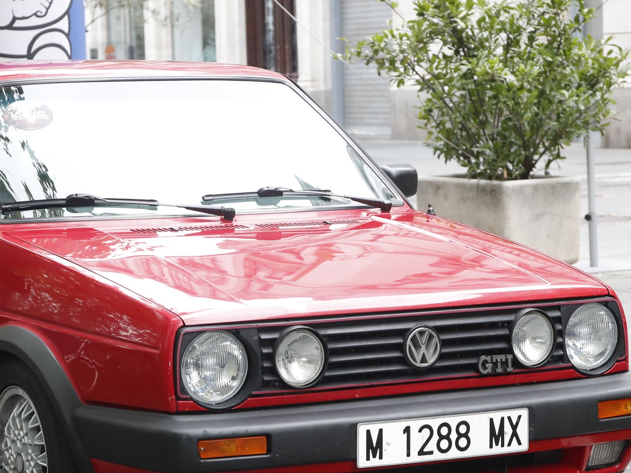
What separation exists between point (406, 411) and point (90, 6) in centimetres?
3235

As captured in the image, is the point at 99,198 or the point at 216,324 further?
the point at 99,198

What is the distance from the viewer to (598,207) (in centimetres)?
1559

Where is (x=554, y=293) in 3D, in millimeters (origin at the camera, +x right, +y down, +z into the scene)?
(671, 160, 4429)

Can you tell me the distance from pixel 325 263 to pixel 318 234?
15.3 inches

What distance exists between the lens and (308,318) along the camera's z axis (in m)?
4.07

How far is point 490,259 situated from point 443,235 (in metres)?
0.33

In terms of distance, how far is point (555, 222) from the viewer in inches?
424

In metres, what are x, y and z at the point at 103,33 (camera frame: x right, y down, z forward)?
(-5.38, -5.16, 39.33)

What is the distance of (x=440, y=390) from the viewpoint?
4.26 m

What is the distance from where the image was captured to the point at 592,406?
4.39 metres

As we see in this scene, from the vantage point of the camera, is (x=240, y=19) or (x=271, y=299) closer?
(x=271, y=299)

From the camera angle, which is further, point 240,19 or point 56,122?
point 240,19

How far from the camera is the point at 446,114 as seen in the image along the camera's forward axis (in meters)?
10.9

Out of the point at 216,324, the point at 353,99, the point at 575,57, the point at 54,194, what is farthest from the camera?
the point at 353,99

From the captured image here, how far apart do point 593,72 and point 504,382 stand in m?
6.45

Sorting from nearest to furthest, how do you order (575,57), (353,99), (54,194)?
(54,194) < (575,57) < (353,99)

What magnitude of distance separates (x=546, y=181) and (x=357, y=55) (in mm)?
1616

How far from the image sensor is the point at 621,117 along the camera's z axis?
24.5 m

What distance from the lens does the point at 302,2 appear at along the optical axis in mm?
31860

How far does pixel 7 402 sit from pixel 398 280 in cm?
121

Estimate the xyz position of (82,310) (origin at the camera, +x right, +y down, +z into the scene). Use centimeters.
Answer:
(-63, 20, 421)

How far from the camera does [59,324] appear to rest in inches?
169
